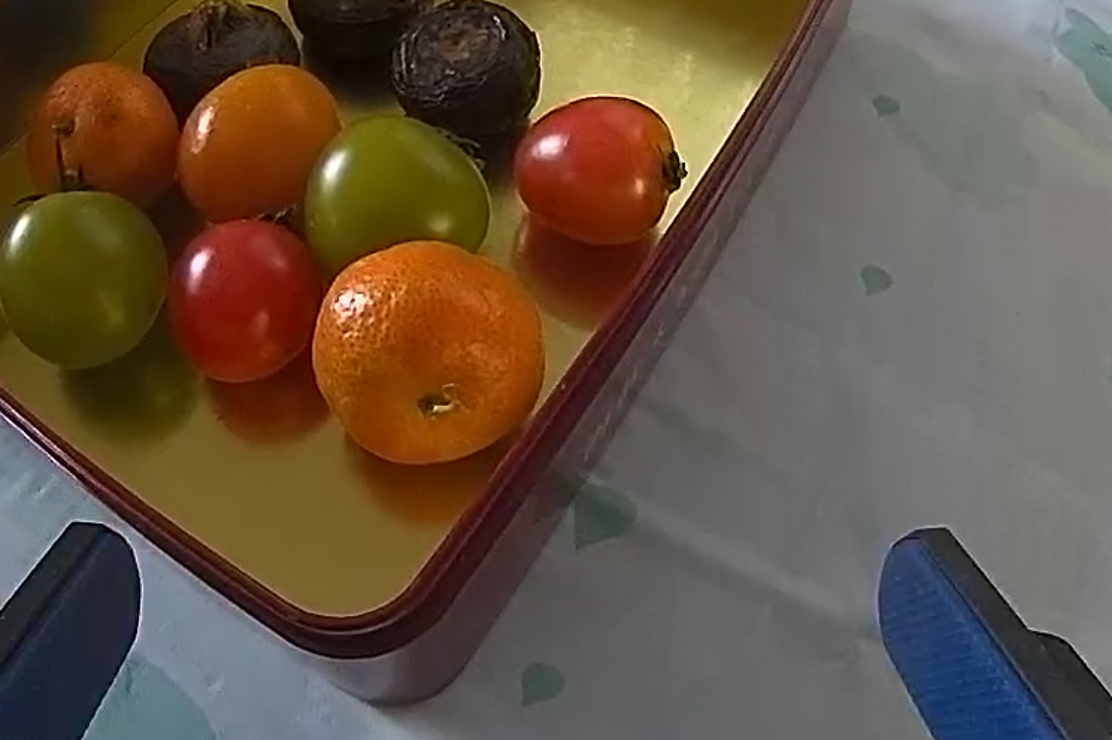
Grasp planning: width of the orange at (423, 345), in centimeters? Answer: About 3.9 centimeters
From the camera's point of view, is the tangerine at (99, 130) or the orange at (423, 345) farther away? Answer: The tangerine
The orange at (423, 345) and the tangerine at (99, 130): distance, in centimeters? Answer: About 9.3 centimeters
